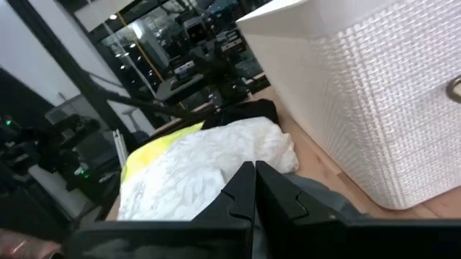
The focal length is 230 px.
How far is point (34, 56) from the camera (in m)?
2.901
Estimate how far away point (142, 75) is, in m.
3.657
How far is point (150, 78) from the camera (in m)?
3.697
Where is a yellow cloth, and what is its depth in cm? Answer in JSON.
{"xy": [146, 154], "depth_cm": 58.3}
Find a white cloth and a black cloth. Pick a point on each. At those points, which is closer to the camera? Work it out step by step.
White cloth: at (168, 193), depth ≈ 26.8 cm
Black cloth: at (260, 108), depth ≈ 49.7 cm
Depths: 26.8 < 49.7
Answer: white cloth
